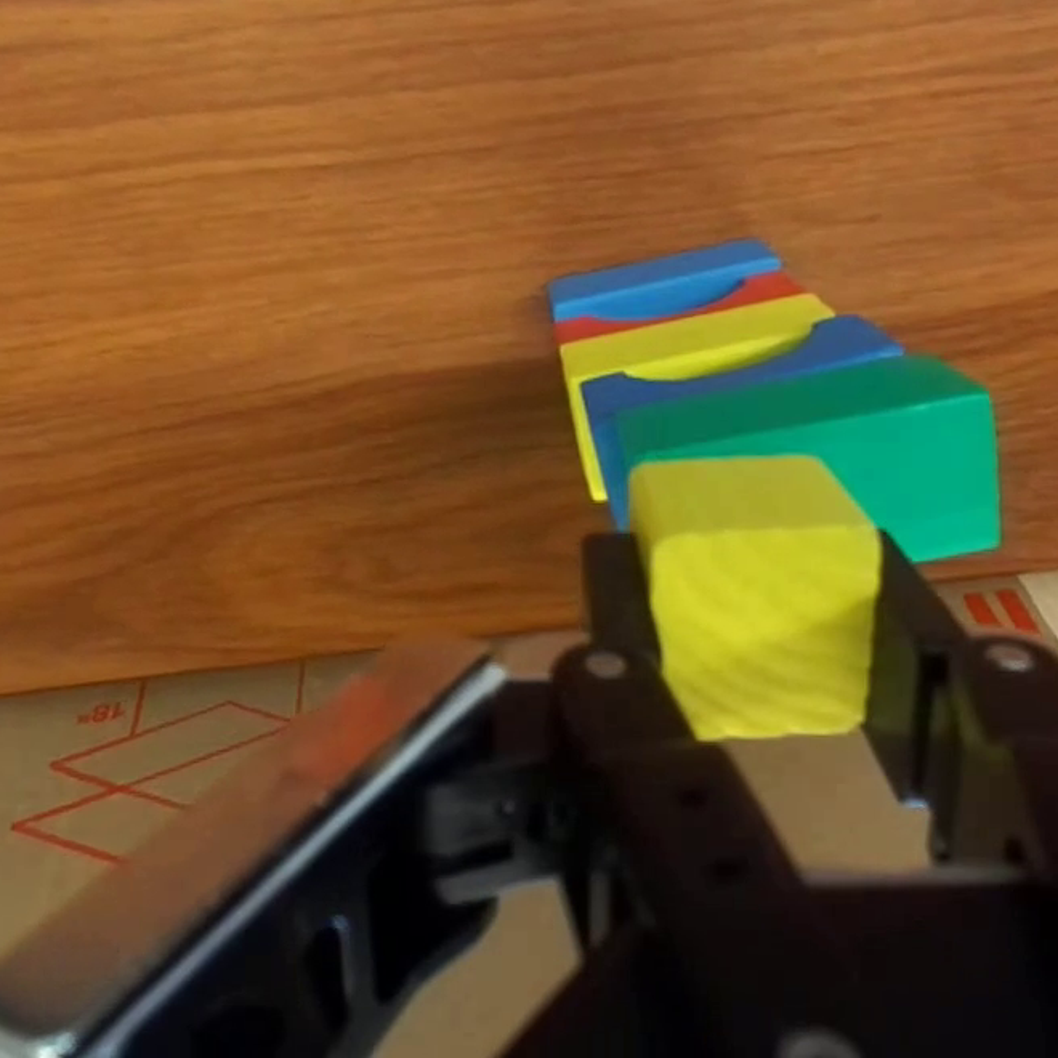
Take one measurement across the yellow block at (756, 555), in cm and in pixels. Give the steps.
True size ≈ 4.1 cm
Edge pixels: (751, 458), (768, 736)
Apparent size = √((768 - 751)² + (736 - 458)²) = 279 px
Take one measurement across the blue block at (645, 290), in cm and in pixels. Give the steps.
True size ≈ 6.0 cm
Edge pixels: (552, 310), (779, 262)
Apparent size = √((779 - 552)² + (310 - 262)²) = 232 px
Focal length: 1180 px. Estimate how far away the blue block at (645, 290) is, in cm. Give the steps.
Depth = focal length × true size / apparent size = 1180 × 6.0 / 232 = 30.5 cm
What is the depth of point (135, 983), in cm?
8.2
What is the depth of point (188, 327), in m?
0.327
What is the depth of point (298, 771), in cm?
10.7
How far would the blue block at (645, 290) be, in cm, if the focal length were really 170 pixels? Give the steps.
Depth = focal length × true size / apparent size = 170 × 6.0 / 232 = 4.4 cm
